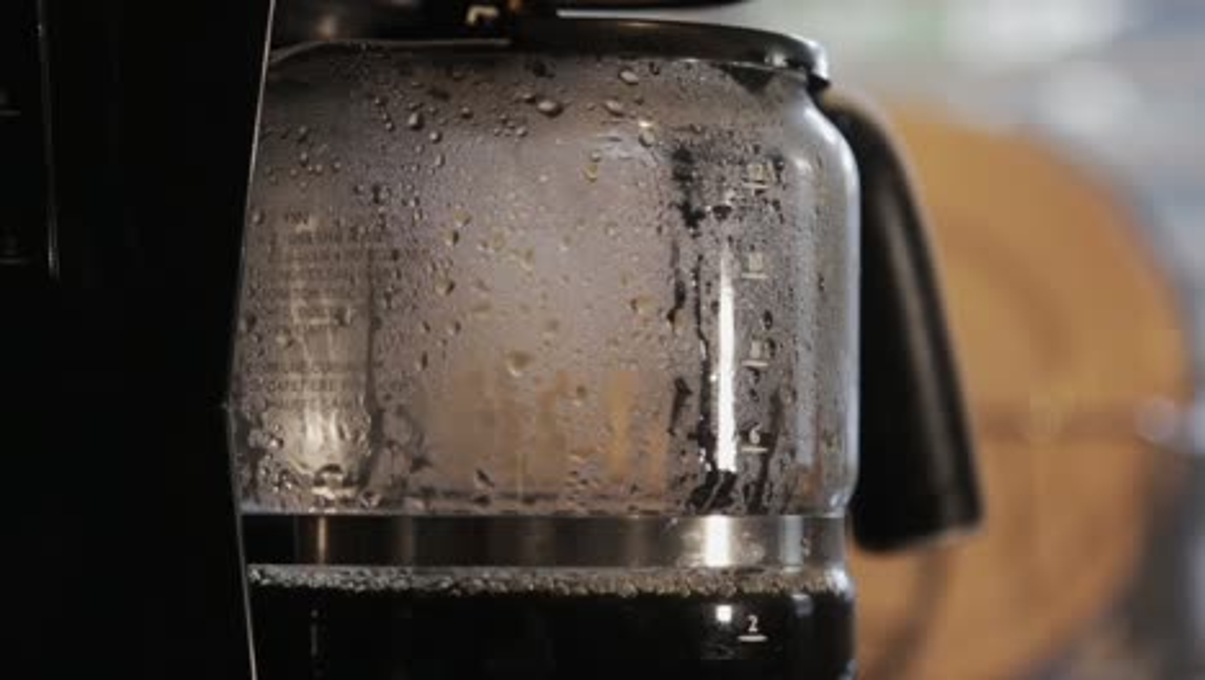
Q: How long is the metal band at carafe base near (549,542) from one end to the other?
A: 11.7 cm.
Q: In this picture, how far from the camera is the metal band at carafe base near (549,542)?
A: 74.1 cm.
Q: From the camera, how far is the black carafe handle near (902,361)?
A: 86.9 cm.
Q: For a two-finger grasp, how wide is the black carafe handle near (902,361)?
A: 2.0 cm.
